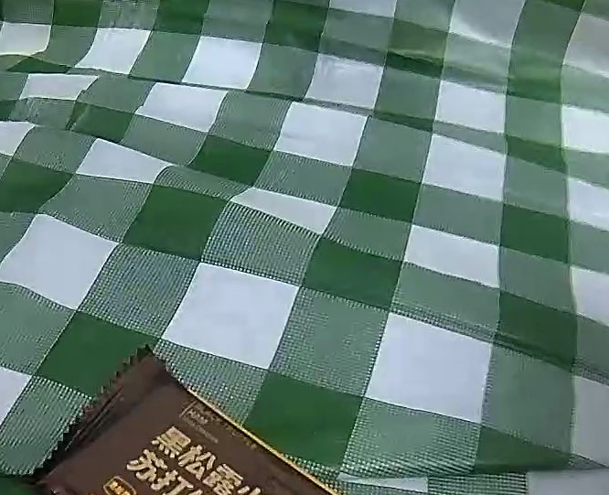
The spot at column 583, row 26 is at a depth of thirty-two centimetres.
Seen from the camera, the spot at column 256, row 188 lies at a depth of twenty-six centimetres.
The spot at column 193, row 10 appears at a camera distance of thirty-five centimetres.
